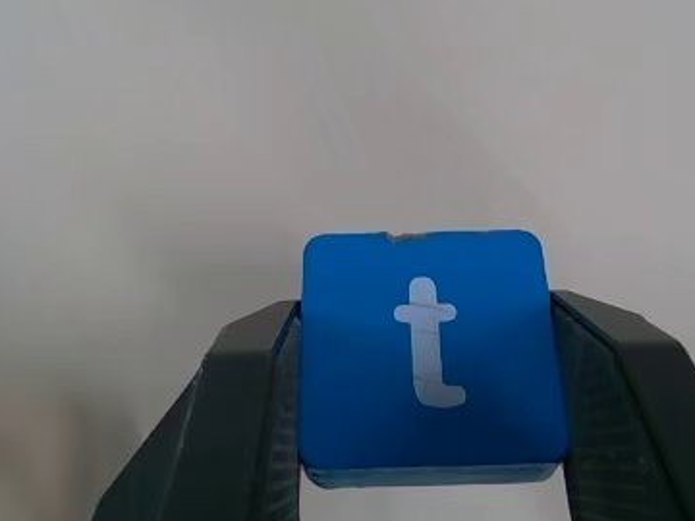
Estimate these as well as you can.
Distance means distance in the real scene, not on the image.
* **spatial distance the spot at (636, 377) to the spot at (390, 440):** 1.2in.
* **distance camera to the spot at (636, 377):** 2.8in.
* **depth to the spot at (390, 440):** 3.5in.
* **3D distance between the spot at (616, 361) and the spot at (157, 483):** 1.7in.
